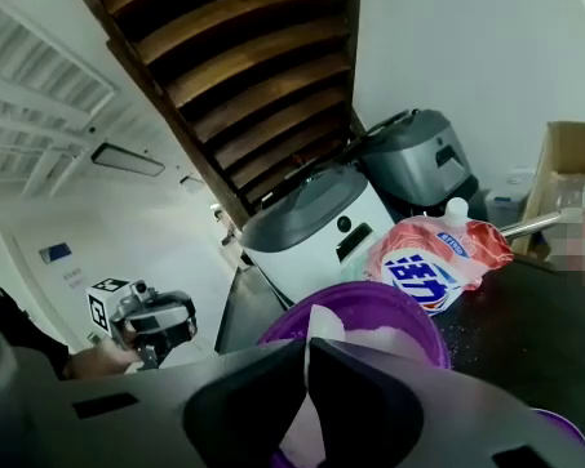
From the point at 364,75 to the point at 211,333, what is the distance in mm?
3198

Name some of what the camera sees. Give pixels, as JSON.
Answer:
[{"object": "tub", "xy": [402, 310]}]

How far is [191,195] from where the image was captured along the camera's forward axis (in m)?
4.104

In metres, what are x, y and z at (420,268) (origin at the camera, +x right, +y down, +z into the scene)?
(0.167, 0.045, 0.222)

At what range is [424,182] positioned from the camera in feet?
2.588

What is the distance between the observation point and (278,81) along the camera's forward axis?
43.14 inches

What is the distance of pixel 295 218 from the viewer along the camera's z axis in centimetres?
57.3

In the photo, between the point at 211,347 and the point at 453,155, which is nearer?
the point at 453,155

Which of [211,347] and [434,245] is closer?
[434,245]

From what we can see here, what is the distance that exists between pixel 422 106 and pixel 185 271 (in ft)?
10.749

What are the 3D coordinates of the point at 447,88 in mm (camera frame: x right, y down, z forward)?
(827, -818, 740)

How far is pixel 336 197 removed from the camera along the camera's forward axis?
599 mm

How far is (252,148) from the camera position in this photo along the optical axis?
4.519 feet

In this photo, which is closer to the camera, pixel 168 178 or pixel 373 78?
pixel 373 78

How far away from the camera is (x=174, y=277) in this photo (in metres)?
2.383

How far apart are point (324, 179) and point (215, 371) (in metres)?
0.601

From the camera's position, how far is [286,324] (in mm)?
199

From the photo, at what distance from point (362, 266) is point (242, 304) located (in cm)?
304.8
